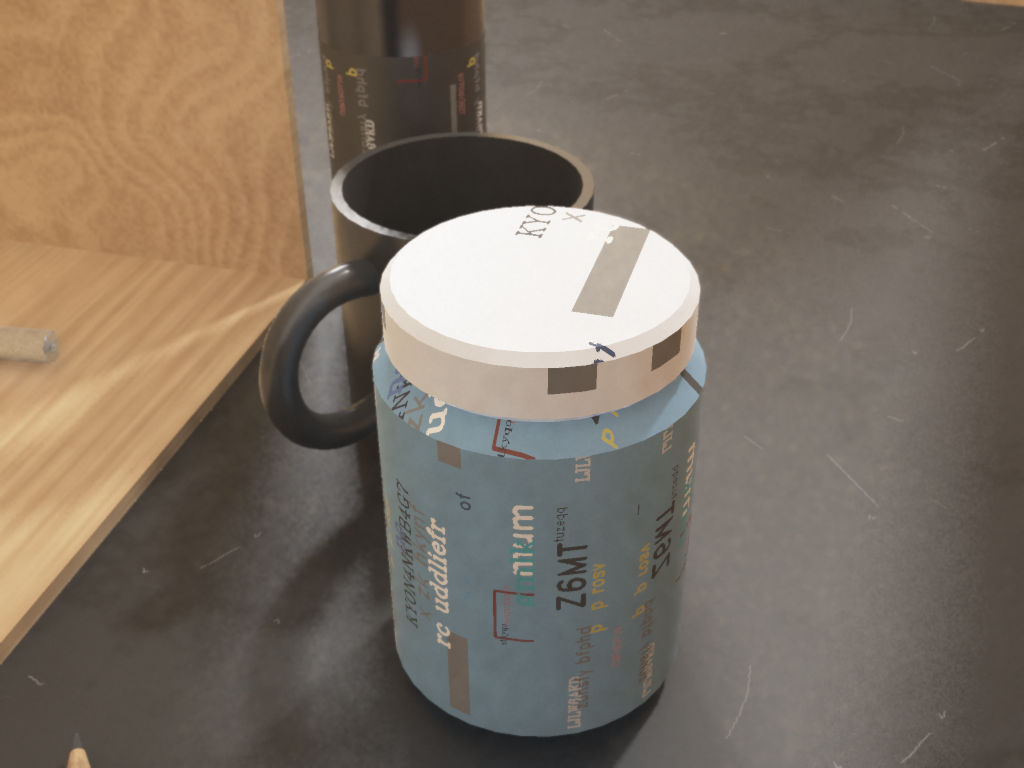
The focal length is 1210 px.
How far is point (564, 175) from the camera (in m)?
0.346
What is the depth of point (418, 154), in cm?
35.7
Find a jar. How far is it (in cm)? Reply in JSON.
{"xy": [538, 463], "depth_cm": 21.9}
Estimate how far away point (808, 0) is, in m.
0.721
